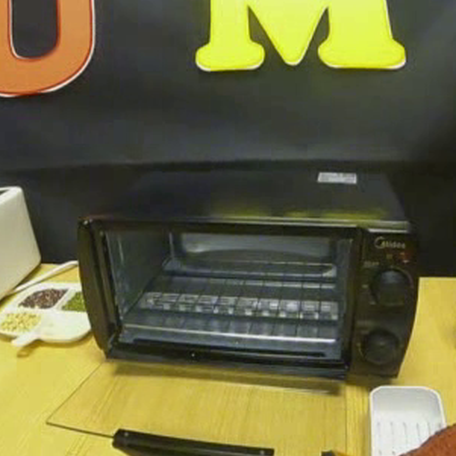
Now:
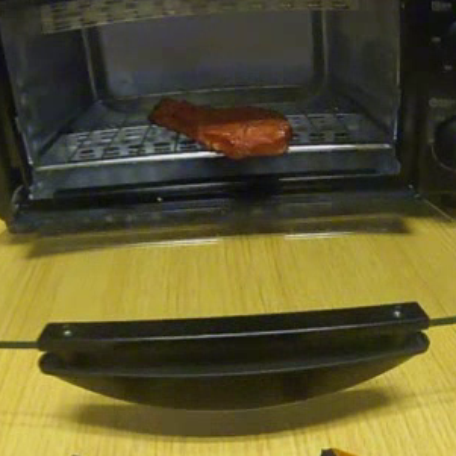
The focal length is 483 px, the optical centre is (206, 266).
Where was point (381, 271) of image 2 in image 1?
[303, 420]
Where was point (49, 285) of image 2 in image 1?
[122, 397]
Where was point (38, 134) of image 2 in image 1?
[128, 298]
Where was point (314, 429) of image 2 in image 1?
out of view
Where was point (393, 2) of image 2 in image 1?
[346, 255]
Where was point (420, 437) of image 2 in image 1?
out of view
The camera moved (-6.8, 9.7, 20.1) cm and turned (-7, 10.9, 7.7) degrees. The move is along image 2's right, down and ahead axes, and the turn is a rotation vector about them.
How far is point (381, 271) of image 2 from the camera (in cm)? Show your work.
Same point in image 1: (303, 420)
Lens distortion: too large to triangulate
Depth by eye ≈ 24.8 cm
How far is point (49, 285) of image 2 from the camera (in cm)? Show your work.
Same point in image 1: (122, 397)
Lens distortion: too large to triangulate
Depth by eye ≈ 26.5 cm
